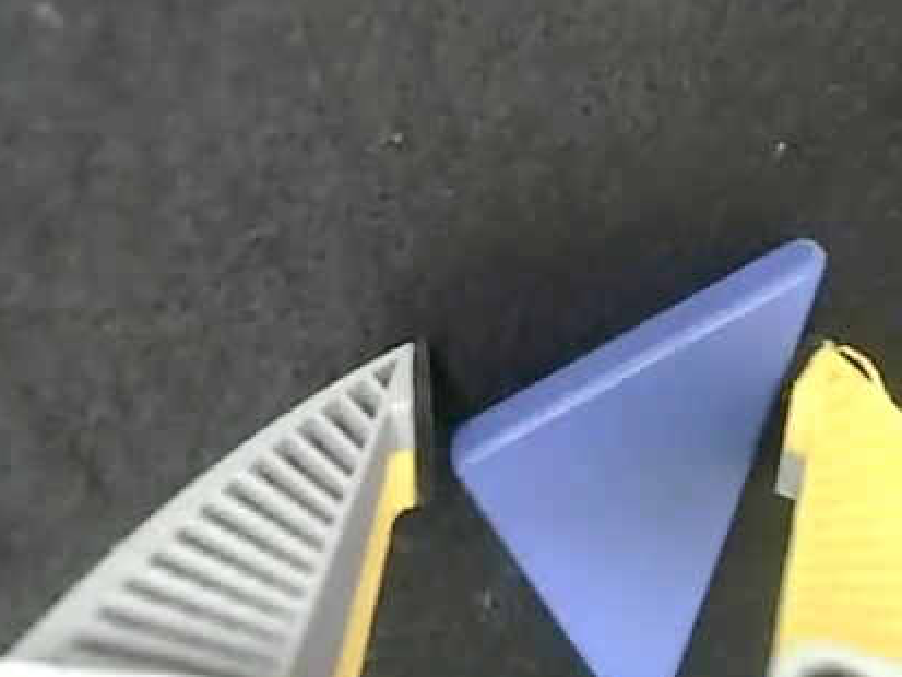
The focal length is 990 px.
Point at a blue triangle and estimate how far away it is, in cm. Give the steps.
Location: (603, 472)
Endpoints: (497, 406), (737, 495)
Span in pixels = √((737 - 497)² + (495 - 406)²) = 256 px
Actual span ≈ 2.9 cm
Distance from the camera = focal length · actual span / span in pixels = 990 · 2.9 / 256 = 11.2 cm
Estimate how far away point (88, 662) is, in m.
0.08
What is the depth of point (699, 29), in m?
0.10
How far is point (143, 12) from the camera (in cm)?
9.9
